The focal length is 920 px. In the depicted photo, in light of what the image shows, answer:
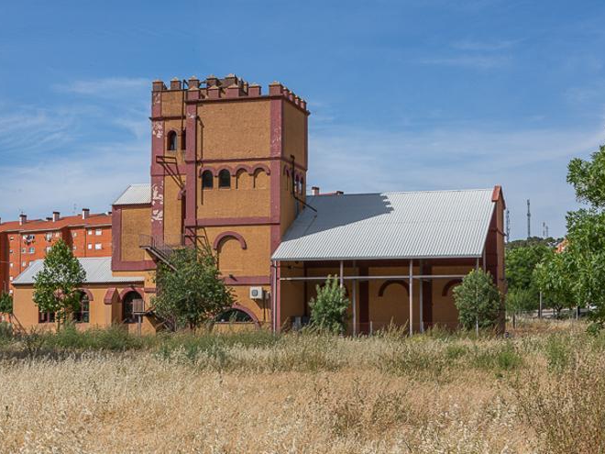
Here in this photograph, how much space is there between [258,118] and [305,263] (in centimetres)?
719

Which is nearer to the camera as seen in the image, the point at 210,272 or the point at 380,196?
the point at 210,272

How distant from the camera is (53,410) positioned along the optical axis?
33.2 ft

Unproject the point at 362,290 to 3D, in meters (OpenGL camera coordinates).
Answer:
(2.81, -2.96, -43.27)

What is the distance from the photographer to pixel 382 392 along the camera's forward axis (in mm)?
12051

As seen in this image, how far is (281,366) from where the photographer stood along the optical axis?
17.2 metres

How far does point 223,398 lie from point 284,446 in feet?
11.1

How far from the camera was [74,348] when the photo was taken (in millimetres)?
27622

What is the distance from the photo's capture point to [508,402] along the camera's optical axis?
11730 millimetres

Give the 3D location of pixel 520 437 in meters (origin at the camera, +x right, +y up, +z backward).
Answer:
(2.18, -2.11, -9.32)

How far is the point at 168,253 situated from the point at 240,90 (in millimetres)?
8426

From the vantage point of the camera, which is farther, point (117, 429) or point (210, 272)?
point (210, 272)

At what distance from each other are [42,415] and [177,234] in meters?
34.4

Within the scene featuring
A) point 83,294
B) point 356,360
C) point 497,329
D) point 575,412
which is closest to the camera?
point 575,412

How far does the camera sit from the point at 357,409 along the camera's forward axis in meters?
11.0

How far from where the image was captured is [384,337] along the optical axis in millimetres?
23822

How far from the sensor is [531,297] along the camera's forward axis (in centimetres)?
6696

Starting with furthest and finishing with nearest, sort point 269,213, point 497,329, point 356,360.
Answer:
point 269,213, point 497,329, point 356,360

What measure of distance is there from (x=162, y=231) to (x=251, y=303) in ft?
20.0

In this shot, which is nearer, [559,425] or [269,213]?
[559,425]

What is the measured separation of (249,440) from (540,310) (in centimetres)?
5738

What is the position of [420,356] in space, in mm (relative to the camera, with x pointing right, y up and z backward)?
(2157, -2370, -16990)

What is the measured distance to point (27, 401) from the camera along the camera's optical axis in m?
11.0
